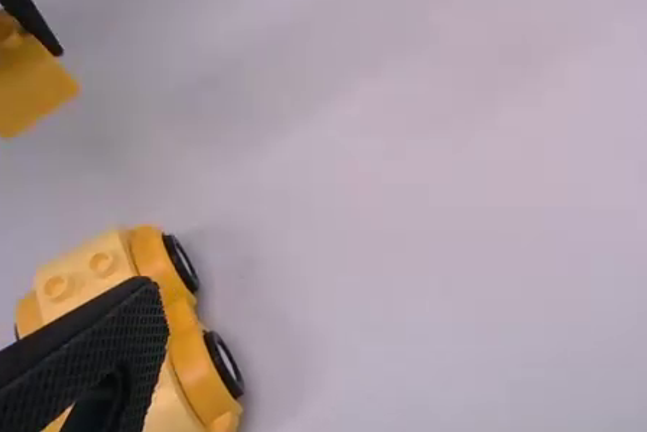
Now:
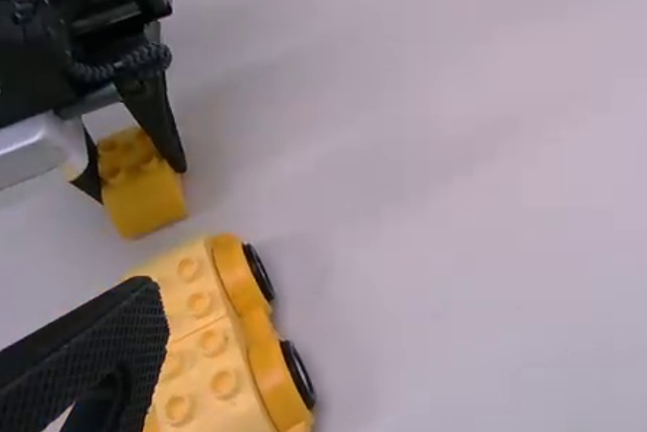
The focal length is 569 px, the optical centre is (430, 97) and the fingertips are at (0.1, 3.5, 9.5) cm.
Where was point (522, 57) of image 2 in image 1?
[455, 33]
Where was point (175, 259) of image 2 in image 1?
[87, 254]
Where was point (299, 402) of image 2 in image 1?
[225, 393]
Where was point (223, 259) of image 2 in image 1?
[141, 251]
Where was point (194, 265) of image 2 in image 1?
[108, 259]
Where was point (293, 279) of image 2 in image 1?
[218, 267]
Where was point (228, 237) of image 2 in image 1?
[147, 229]
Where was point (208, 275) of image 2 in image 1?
[124, 268]
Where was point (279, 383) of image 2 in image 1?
[203, 375]
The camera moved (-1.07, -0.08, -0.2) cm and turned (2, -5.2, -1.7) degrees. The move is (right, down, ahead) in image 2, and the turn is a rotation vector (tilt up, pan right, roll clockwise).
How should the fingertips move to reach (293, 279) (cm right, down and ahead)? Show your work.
Same point in image 1: (218, 267)
Lens distortion: small
With the camera's turn undone = (218, 267) rotated by (-2, 5.2, 1.7) degrees = (268, 278)
Shift in x = 268 - 293 = -25 px
Pixels from centre = 268 - 430 = -162 px
Depth = (focal length * move right - pixels from centre * move ahead) / shift = (569 * (-1.07) - (-162) * (-0.2)) / (-25) = (-608.83 - 32.4) / (-25) = -641.23 / (-25) = 25.6 cm
Right of the camera = (x - centre x) * depth / focal length = (293 - 430) * 25.6 / 569 = -6.2 cm
Down from the camera = (y - centre y) * depth / focal length = (279 - 97) * 25.6 / 569 = 8.2 cm
From the fingertips = (right, down, depth) - fingertips = (-6.2, 8.2, 25.6) - (0.1, 3.5, 9.5) = (-6.3, 4.7, 16.1) cm
Between the fingers? no
